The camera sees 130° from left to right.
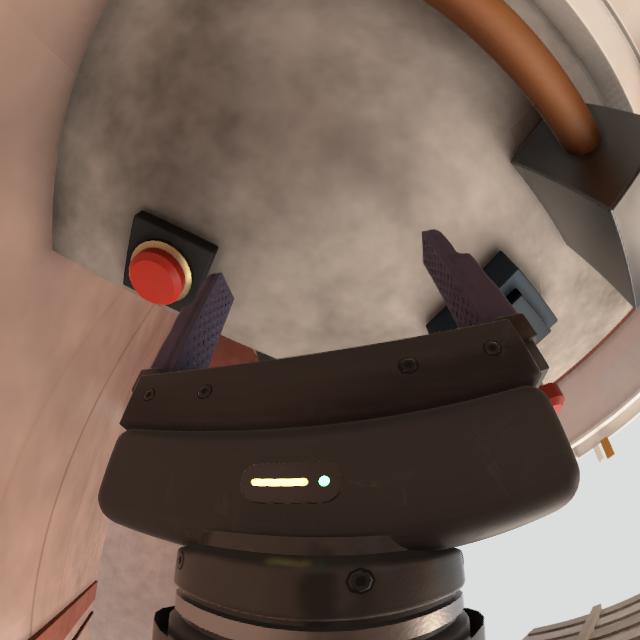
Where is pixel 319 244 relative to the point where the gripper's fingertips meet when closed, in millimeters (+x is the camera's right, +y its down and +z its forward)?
(-1, -21, 33)

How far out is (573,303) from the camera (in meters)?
0.208

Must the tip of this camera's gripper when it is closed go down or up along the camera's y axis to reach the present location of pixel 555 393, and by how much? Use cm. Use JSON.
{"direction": "down", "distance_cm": 7.6}

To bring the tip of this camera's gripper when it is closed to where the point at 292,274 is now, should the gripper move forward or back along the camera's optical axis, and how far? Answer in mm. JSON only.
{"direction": "forward", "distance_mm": 49}

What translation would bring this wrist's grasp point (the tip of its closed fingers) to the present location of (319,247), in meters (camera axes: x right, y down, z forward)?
(-0.001, -0.019, 0.035)

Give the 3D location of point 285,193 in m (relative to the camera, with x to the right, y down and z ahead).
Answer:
(-0.021, -0.078, 0.160)

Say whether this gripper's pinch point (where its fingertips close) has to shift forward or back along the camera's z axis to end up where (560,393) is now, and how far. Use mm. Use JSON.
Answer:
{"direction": "back", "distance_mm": 20}

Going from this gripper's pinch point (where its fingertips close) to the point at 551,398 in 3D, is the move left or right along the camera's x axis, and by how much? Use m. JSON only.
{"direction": "right", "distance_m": 0.143}

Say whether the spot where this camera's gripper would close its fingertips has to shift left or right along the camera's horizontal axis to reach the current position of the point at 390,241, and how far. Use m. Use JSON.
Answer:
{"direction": "right", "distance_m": 0.047}

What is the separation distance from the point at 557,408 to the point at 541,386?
21 mm

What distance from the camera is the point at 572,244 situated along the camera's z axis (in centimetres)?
15.1

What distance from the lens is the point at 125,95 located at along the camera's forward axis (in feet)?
0.351

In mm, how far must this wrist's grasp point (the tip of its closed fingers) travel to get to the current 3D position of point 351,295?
65

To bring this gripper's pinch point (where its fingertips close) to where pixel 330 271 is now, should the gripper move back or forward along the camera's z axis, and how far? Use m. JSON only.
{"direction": "forward", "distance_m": 0.047}

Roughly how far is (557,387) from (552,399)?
1.2 cm

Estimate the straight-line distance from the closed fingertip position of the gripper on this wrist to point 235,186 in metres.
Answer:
0.075

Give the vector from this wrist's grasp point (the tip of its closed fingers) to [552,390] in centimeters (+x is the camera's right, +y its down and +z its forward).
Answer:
(14.7, 7.4, -1.8)

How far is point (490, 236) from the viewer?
0.567ft

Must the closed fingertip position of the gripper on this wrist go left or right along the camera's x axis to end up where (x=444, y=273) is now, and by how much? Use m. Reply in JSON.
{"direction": "right", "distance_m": 0.053}

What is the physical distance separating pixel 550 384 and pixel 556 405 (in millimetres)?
15
